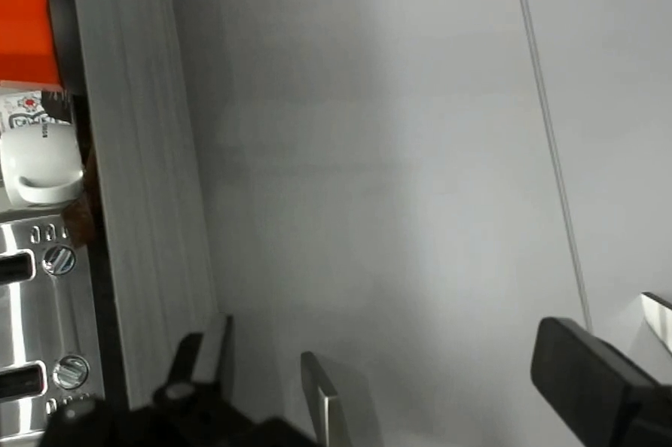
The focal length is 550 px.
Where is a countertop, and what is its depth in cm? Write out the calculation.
Location: (152, 188)
Opposite edges: (102, 204), (199, 191)
Size in pixels = sqrt((199 - 102)**2 + (204 - 191)**2) = 98 px
Actual size ~ 3.8 cm
Depth = focal length * actual size / size in pixels = 550 * 3.8 / 98 = 21.3 cm
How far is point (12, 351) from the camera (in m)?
0.548
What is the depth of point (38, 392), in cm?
54.0
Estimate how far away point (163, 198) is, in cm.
21.7
